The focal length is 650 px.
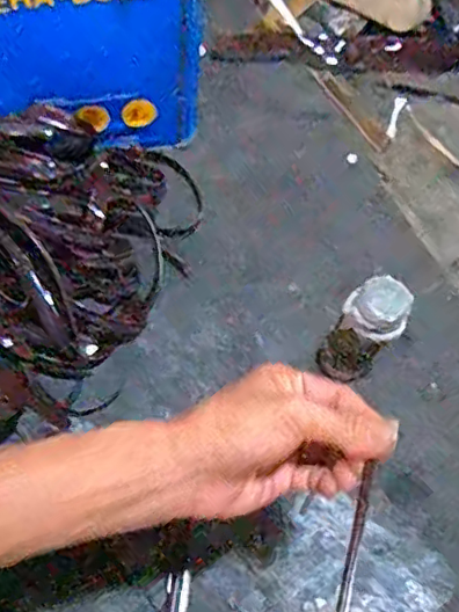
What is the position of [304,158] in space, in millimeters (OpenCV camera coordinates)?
(83, -160, 781)

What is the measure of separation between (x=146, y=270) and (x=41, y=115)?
173 mm

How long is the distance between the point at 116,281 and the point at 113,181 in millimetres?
102

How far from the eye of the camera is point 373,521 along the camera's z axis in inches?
23.90

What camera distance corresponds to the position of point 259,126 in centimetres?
77.9

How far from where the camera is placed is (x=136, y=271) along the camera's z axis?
68.5 cm

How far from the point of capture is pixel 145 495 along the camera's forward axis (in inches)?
12.92

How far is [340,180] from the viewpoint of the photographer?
0.777 m

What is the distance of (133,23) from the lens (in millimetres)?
638

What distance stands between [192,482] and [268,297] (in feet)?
1.276

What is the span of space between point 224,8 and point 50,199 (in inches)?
12.97

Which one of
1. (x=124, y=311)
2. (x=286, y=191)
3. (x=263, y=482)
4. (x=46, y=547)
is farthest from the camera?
(x=286, y=191)

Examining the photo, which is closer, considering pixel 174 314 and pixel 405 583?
pixel 405 583

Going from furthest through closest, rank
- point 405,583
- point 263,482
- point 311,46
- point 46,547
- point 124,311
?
point 311,46 → point 124,311 → point 405,583 → point 263,482 → point 46,547

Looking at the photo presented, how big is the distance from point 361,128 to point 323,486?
56.5cm

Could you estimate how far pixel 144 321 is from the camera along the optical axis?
2.206 feet

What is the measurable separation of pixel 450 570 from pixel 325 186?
432 millimetres

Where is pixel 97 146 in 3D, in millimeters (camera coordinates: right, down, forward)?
(-133, -155, 700)

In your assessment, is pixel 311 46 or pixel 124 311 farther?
pixel 311 46

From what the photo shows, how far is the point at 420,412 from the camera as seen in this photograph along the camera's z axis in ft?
2.176

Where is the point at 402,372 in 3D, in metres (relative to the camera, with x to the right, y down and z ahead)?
(0.178, 0.070, 0.676)

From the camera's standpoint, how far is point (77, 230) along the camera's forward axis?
667 millimetres
